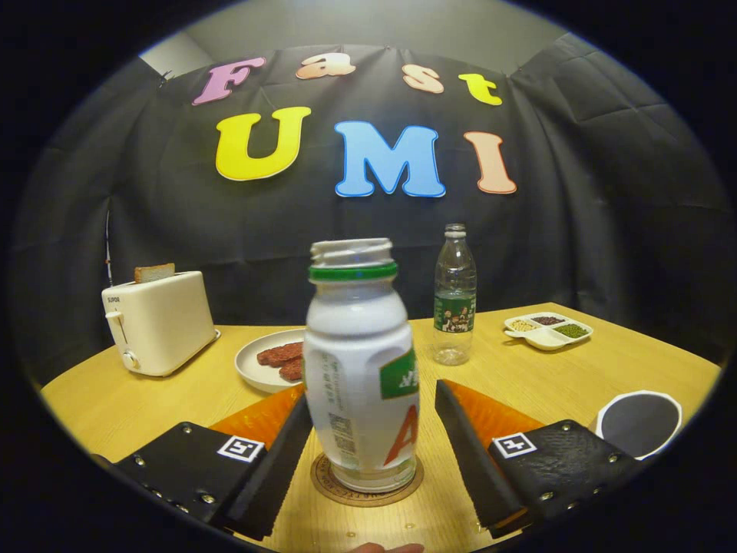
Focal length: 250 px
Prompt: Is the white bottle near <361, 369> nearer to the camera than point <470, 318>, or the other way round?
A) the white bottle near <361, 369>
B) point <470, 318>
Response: A)

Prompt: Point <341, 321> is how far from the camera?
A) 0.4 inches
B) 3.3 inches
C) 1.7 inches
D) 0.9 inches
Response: B)

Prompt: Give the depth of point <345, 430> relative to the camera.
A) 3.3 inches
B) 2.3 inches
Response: A)

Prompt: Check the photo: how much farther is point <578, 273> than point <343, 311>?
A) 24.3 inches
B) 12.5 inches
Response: A)

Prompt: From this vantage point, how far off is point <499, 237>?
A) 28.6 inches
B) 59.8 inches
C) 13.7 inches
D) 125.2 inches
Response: A)

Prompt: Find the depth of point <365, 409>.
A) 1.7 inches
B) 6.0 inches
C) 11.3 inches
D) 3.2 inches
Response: D)

